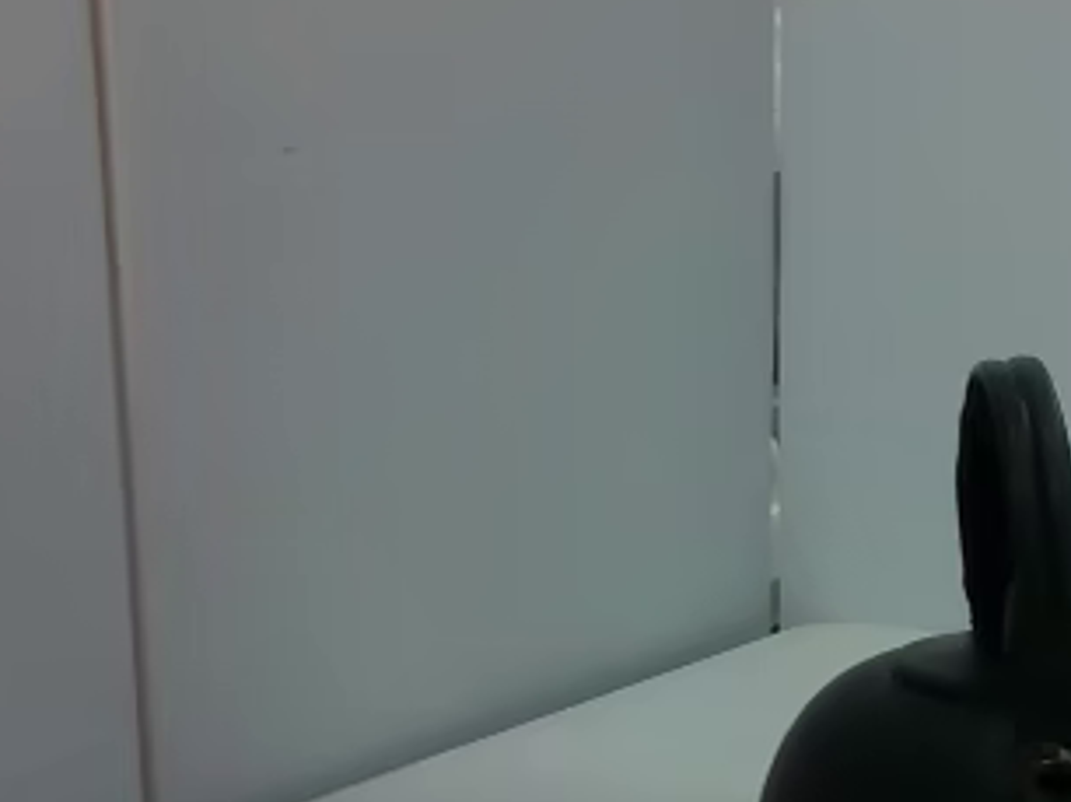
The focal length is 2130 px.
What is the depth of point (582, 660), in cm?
83.6
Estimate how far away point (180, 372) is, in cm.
63.3
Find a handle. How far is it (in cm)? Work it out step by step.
Location: (1030, 583)
Edges: (991, 362), (1058, 748)
Apparent size = √((1058 - 991)² + (748 - 362)²) = 392 px
Physical size ≈ 8.6 cm
Distance from the camera = focal length × physical size / apparent size = 2130 × 8.6 / 392 = 46.7 cm
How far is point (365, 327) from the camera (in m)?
0.702
